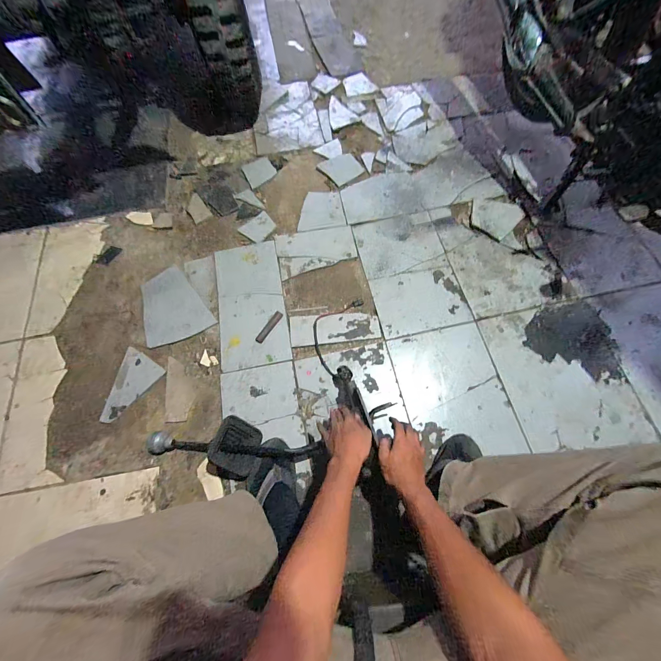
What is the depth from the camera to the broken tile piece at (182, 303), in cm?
89.5
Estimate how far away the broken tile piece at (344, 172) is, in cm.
107.6
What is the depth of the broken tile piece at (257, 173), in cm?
107.9
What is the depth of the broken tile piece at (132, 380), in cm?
81.7
